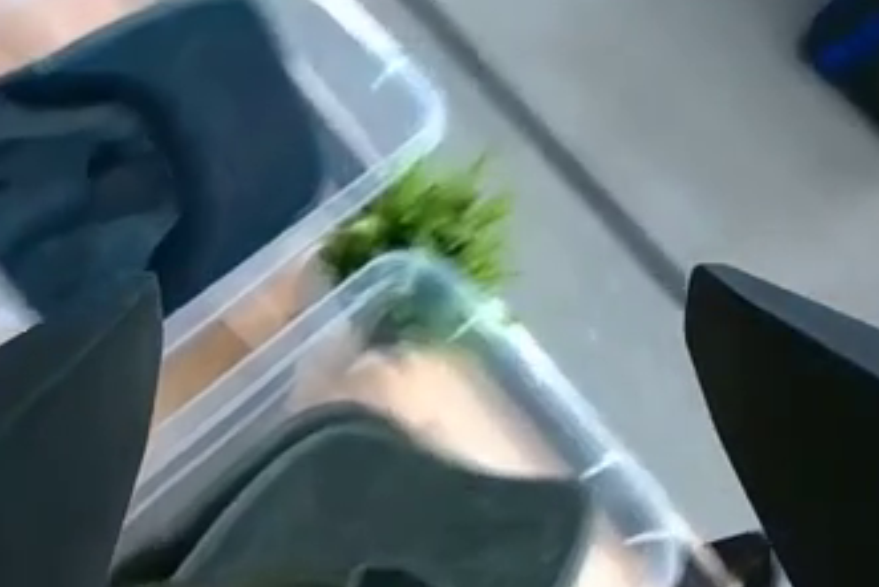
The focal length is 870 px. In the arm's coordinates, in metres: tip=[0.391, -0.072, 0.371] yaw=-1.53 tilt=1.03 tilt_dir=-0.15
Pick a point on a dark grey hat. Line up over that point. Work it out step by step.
Dark grey hat: at (367, 519)
Going straight down, the gripper lands: below the picture
Error right in the picture ≈ 0.093 m
Error up in the picture ≈ 0.065 m
Picture right, in the arm's axes = (cos(yaw), sin(yaw)) = (cos(-1.53), sin(-1.53)) = (0.041, -0.999)
Picture up, in the arm's axes = (-sin(yaw), cos(yaw)) = (0.999, 0.041)
Move = error right × picture right + error up × picture up = 0.093 × (0.041, -0.999) + 0.065 × (0.999, 0.041) = (0.069, -0.090) m
New position = tip + move = (0.391, -0.072) + (0.069, -0.090) = (0.460, -0.162) m
Distance to move = √(0.069² + (-0.090)²) = 0.113 m
Already lined up (within 0.02 m)? 0.113 ≥ 0.02, so no
